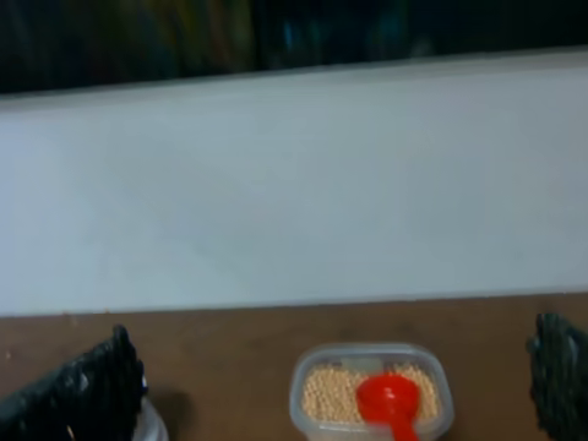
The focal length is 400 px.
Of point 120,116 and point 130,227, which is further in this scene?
point 130,227

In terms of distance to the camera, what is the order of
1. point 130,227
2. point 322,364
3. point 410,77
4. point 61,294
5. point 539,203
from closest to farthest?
point 322,364, point 410,77, point 539,203, point 130,227, point 61,294

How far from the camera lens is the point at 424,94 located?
0.570 m

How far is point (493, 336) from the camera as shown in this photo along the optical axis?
562 millimetres

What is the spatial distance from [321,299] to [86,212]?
0.418 m

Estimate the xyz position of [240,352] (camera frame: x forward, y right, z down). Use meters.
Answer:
(0.592, -0.077, 0.193)

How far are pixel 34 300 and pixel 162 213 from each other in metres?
0.305

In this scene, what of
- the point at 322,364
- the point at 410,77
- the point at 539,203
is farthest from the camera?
the point at 539,203

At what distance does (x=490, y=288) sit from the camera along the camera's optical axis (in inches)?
26.14

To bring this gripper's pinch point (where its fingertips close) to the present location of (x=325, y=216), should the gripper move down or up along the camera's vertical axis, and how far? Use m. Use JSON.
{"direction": "up", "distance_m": 0.041}

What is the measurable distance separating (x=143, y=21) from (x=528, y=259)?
0.721m

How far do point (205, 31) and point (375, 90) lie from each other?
0.272 m

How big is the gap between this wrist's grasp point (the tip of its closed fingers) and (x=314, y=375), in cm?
37.6

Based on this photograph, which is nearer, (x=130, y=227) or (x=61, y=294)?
(x=130, y=227)

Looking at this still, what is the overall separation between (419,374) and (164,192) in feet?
1.522

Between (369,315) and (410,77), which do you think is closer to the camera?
(410,77)

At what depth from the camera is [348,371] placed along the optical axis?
0.454 metres

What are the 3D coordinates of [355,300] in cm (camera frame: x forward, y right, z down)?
(69.2, 11.0, 14.1)

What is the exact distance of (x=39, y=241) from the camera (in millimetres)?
704

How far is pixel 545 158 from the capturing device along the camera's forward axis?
0.584 metres

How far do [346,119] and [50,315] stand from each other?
0.631m

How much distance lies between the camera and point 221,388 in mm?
526

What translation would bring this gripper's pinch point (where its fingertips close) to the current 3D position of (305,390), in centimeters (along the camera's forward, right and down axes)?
(32.4, 0.6, 14.4)

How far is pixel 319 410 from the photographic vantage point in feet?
1.305

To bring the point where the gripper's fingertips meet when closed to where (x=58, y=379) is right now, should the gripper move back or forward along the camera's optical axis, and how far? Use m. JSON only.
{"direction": "back", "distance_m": 0.018}

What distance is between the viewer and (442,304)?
65.6 centimetres

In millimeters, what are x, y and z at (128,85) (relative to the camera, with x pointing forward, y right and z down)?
(642, -259, -213)
